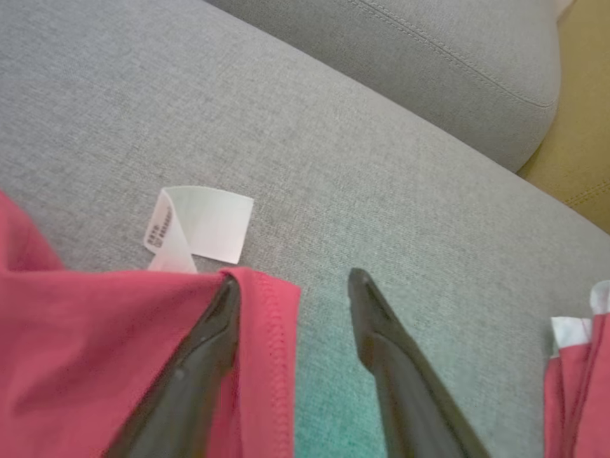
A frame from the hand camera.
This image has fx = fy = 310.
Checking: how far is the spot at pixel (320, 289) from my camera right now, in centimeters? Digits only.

12.4

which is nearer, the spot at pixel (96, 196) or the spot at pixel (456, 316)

spot at pixel (96, 196)

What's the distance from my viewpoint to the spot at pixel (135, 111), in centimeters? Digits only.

13.7

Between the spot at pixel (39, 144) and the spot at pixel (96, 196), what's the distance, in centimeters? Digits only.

3.2

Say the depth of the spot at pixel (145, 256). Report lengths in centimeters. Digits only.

10.8

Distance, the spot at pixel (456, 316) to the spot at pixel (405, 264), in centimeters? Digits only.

3.3

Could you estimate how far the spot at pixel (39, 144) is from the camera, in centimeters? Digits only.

11.5

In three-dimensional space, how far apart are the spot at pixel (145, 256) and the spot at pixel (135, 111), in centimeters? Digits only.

7.0

